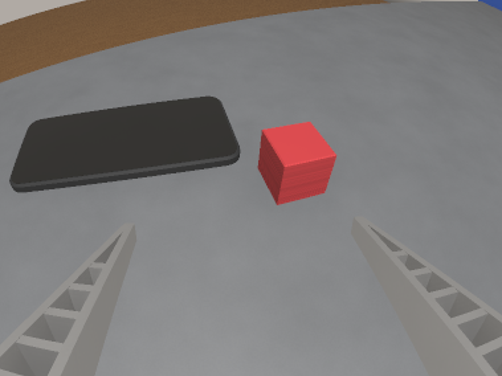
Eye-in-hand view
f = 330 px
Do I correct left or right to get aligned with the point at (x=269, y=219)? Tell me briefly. Right, no doubt.
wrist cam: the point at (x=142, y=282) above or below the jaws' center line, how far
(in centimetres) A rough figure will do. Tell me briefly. 5 cm down in the tool frame.
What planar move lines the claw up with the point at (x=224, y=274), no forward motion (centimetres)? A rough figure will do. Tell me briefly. Just 1 cm to the left and 5 cm down.
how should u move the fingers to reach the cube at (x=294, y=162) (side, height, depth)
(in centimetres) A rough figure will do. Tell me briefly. That's 3 cm to the right, 0 cm up and 6 cm forward.
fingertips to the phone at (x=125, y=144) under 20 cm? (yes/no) yes
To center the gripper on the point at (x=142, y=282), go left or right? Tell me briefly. I'm going with left.
